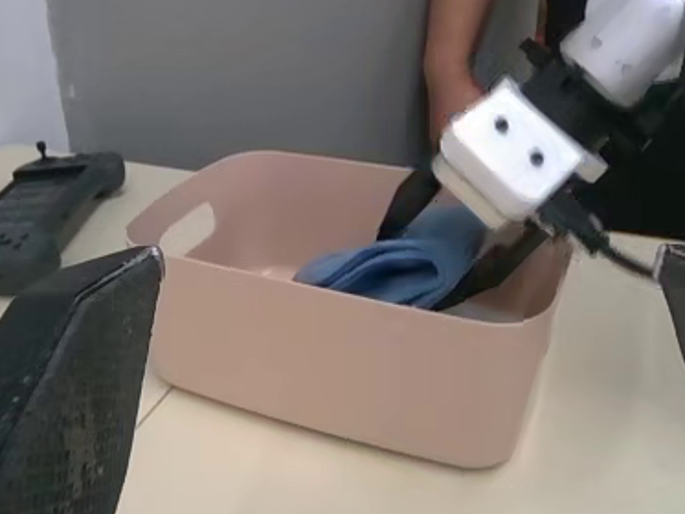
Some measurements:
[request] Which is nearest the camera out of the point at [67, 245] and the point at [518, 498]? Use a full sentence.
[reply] From the camera's viewpoint, the closer of the point at [67, 245] and the point at [518, 498] is the point at [518, 498].
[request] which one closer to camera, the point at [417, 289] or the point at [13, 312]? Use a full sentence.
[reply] For the point at [417, 289] versus the point at [13, 312], closer to the camera is the point at [13, 312].
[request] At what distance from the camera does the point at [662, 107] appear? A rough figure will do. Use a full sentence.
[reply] From the viewpoint of this photo, the point at [662, 107] is 32 centimeters away.
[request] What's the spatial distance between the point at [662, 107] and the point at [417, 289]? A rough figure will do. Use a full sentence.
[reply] Measured in 3D, the distance from the point at [662, 107] to the point at [417, 289] is 14 centimeters.
